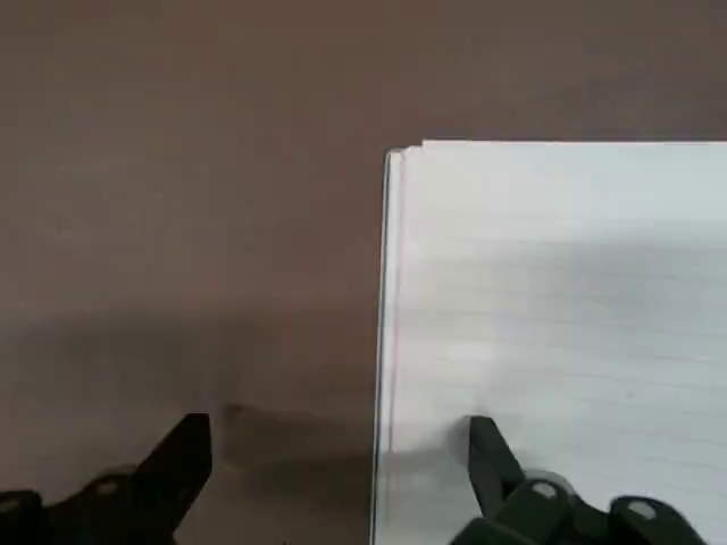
- Quick one: fingertip distance to the notebook at (553, 273), in metres?
- 0.087 metres
